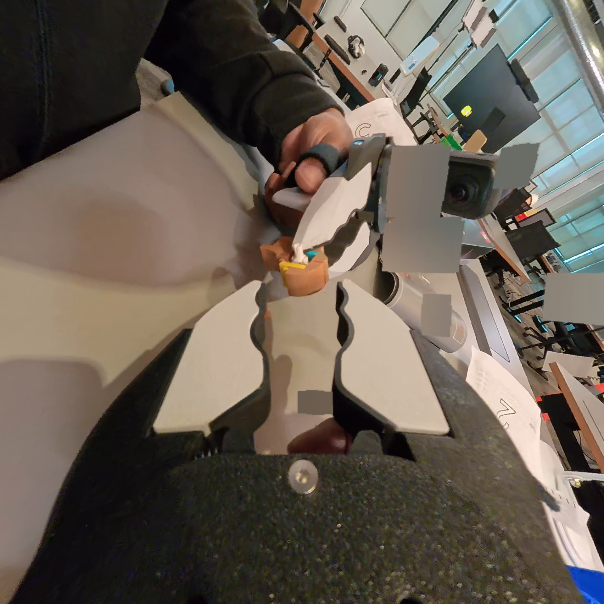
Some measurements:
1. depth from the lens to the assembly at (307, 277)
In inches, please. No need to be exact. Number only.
6
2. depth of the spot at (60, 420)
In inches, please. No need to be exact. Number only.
4
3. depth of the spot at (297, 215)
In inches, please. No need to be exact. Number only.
9
